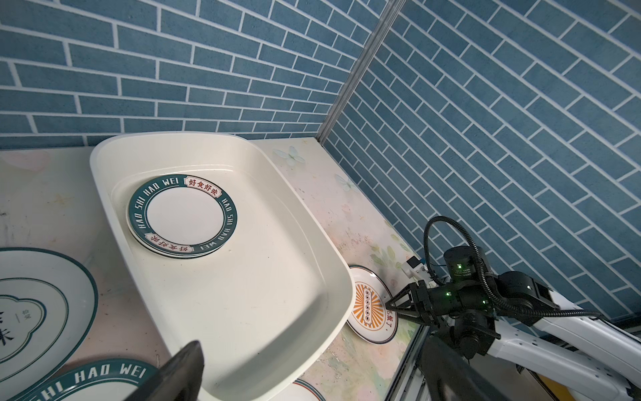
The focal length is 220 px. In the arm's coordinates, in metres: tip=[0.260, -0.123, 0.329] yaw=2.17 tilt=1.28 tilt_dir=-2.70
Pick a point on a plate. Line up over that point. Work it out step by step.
Plate: at (47, 286)
Spot straight below the gripper: below the picture
Error right in the picture ≈ -0.234 m
Error up in the picture ≈ 0.124 m
Picture right, in the arm's axes = (cos(yaw), sin(yaw)) = (cos(2.17), sin(2.17)) = (-0.564, 0.826)
Picture up, in the arm's axes = (-sin(yaw), cos(yaw)) = (-0.826, -0.564)
Move = error right × picture right + error up × picture up = -0.234 × (-0.564, 0.826) + 0.124 × (-0.826, -0.564) = (0.030, -0.263) m
Goal = tip + move = (0.260, -0.123) + (0.030, -0.263) = (0.290, -0.386) m
Length of the move = √(0.030² + (-0.263)²) = 0.265 m
Lined up already (within 0.02 m)? 0.265 ≥ 0.02, so no
